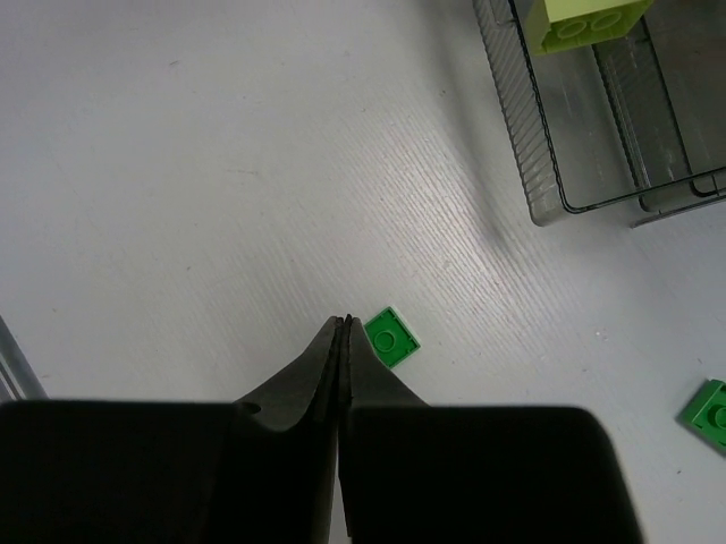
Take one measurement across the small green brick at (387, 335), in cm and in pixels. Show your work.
Real size ≈ 3.1 cm
Endpoints: (374, 318), (404, 358)
Size in the image = √((404 − 374)² + (358 − 318)²) = 50 px
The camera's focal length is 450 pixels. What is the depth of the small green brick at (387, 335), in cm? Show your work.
Depth = focal length × real size / size in the image = 450 × 3.1 / 50 = 27.9 cm
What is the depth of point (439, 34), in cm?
29.2
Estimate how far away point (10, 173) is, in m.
0.314
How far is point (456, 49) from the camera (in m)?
0.290
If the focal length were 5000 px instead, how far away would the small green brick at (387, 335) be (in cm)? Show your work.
Depth = focal length × real size / size in the image = 5000 × 3.1 / 50 = 310.0 cm
